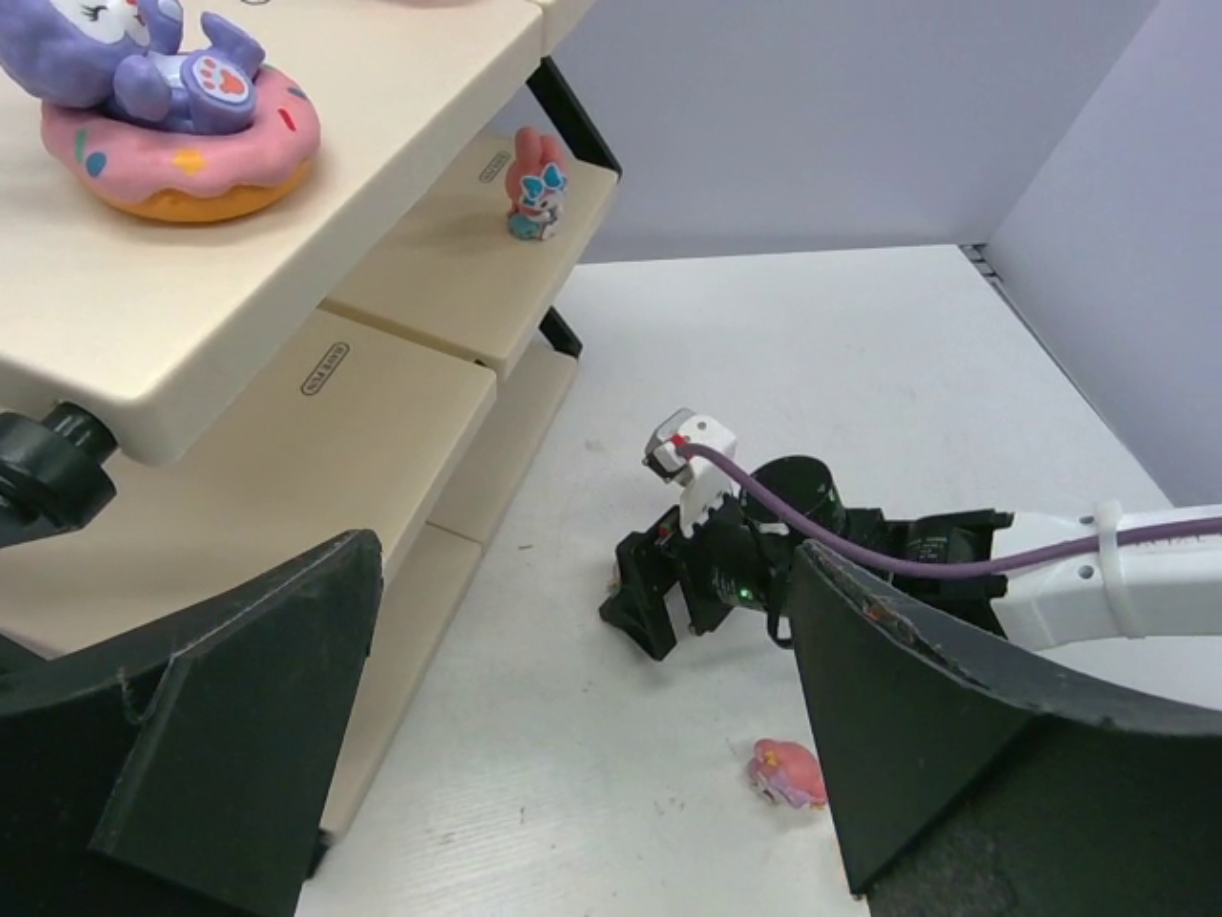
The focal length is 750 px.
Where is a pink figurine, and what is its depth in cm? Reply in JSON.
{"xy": [783, 768], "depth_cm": 51.2}
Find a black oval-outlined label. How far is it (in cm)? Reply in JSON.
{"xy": [337, 352], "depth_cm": 43.1}
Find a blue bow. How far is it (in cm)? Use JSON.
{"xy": [537, 186], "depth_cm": 47.9}
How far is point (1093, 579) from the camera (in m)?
0.382
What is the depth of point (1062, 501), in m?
0.788
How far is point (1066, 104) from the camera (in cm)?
91.1
